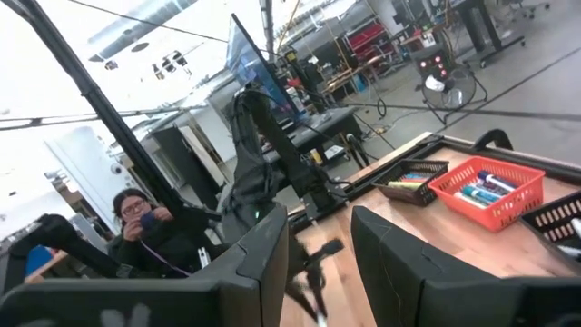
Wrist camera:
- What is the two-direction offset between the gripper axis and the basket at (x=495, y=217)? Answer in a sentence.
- To center the basket at (x=495, y=217) on the tool axis, the gripper moves 29.5 centimetres to the right and 17.3 centimetres down.
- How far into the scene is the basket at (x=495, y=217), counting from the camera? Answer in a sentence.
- The range from the camera to the basket at (x=495, y=217) is 43.8 centimetres.
